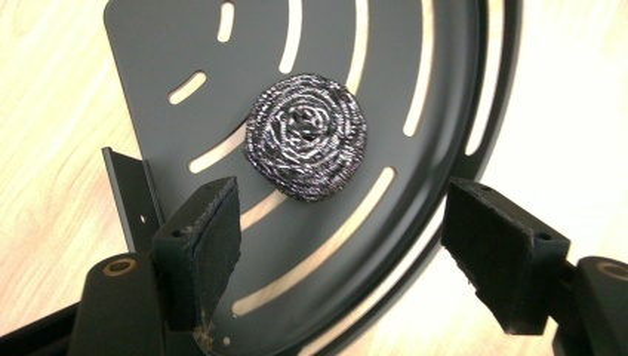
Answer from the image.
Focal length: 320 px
- depth check: the spot at (294, 172) beyond the spot at (148, 45)?
= no
